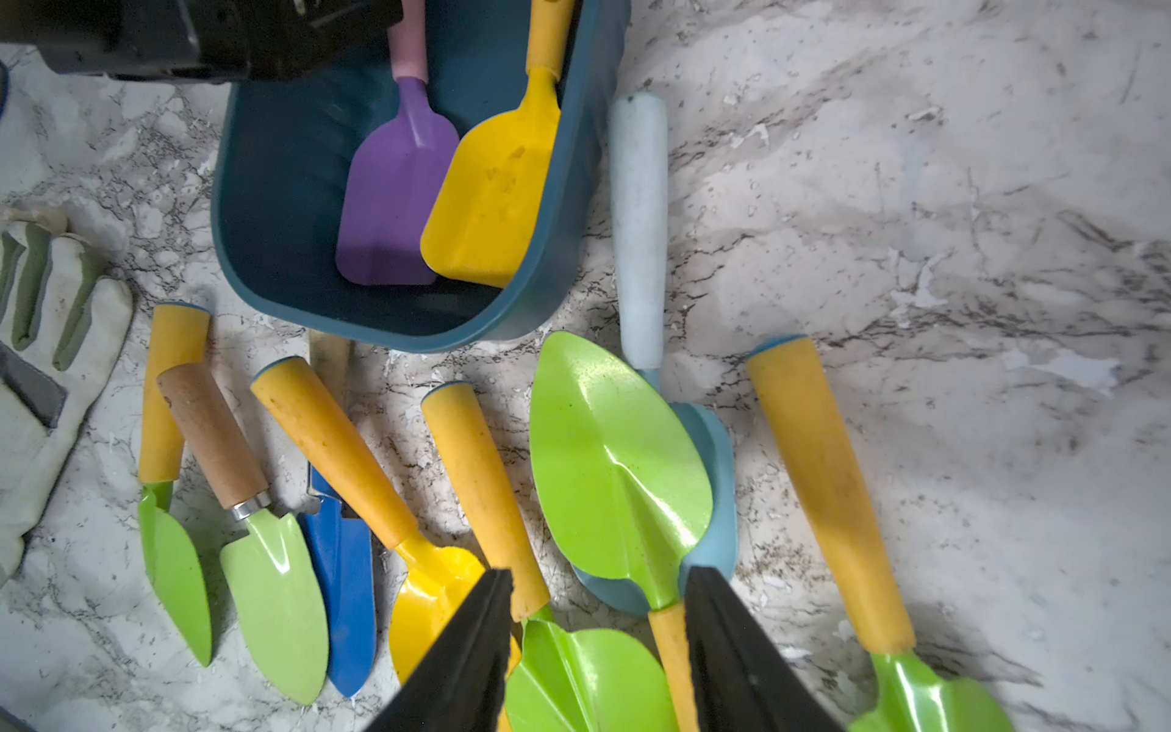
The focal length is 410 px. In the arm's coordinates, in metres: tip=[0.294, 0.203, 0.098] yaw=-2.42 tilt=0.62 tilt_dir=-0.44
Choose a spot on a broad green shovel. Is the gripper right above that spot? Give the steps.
Broad green shovel: pixel (624, 491)
Spot straight below the gripper: (642, 513)
Offset right in the picture ≈ -0.008 m
Offset up in the picture ≈ 0.008 m
Picture right, in the arm's axes = (cos(yaw), sin(yaw)) = (cos(-2.42), sin(-2.42)) = (-0.751, -0.661)
Picture up, in the arm's axes = (-sin(yaw), cos(yaw)) = (0.661, -0.751)
Move = offset right · picture right + offset up · picture up = -0.008 · (-0.751, -0.661) + 0.008 · (0.661, -0.751) = (0.011, -0.001) m
New position = tip + move = (0.294, 0.203) + (0.011, -0.001) = (0.305, 0.202) m
Length of the move = √(0.011² + (-0.001)²) = 0.011 m
Lined up (within 0.02 m)? 0.011 < 0.02, so yes
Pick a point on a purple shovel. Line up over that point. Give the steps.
Purple shovel: pixel (404, 156)
Spot straight below the gripper: (642, 513)
Offset right in the picture ≈ -0.129 m
Offset up in the picture ≈ 0.167 m
Picture right, in the arm's axes = (cos(yaw), sin(yaw)) = (cos(-2.42), sin(-2.42)) = (-0.751, -0.661)
Picture up, in the arm's axes = (-sin(yaw), cos(yaw)) = (0.661, -0.751)
Move = offset right · picture right + offset up · picture up = -0.129 · (-0.751, -0.661) + 0.167 · (0.661, -0.751) = (0.207, -0.040) m
New position = tip + move = (0.294, 0.203) + (0.207, -0.040) = (0.501, 0.163) m
Length of the move = √(0.207² + (-0.040)²) = 0.211 m
Lined up before moving (within 0.02 m)? 0.211 ≥ 0.02, so no
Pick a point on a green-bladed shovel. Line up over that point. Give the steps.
Green-bladed shovel: pixel (180, 321)
Spot straight below the gripper: (642, 513)
Offset right in the picture ≈ -0.283 m
Offset up in the picture ≈ 0.088 m
Picture right, in the arm's axes = (cos(yaw), sin(yaw)) = (cos(-2.42), sin(-2.42)) = (-0.751, -0.661)
Picture up, in the arm's axes = (-sin(yaw), cos(yaw)) = (0.661, -0.751)
Move = offset right · picture right + offset up · picture up = -0.283 · (-0.751, -0.661) + 0.088 · (0.661, -0.751) = (0.271, 0.121) m
New position = tip + move = (0.294, 0.203) + (0.271, 0.121) = (0.565, 0.324) m
Length of the move = √(0.271² + 0.121²) = 0.297 m
Lined up before moving (within 0.02 m)? 0.297 ≥ 0.02, so no
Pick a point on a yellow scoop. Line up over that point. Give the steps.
Yellow scoop: pixel (482, 222)
Spot straight below the gripper: (642, 513)
Offset right in the picture ≈ -0.075 m
Offset up in the picture ≈ 0.123 m
Picture right, in the arm's axes = (cos(yaw), sin(yaw)) = (cos(-2.42), sin(-2.42)) = (-0.751, -0.661)
Picture up, in the arm's axes = (-sin(yaw), cos(yaw)) = (0.661, -0.751)
Move = offset right · picture right + offset up · picture up = -0.075 · (-0.751, -0.661) + 0.123 · (0.661, -0.751) = (0.138, -0.043) m
New position = tip + move = (0.294, 0.203) + (0.138, -0.043) = (0.432, 0.160) m
Length of the move = √(0.138² + (-0.043)²) = 0.145 m
Lined up before moving (within 0.02 m)? 0.145 ≥ 0.02, so no
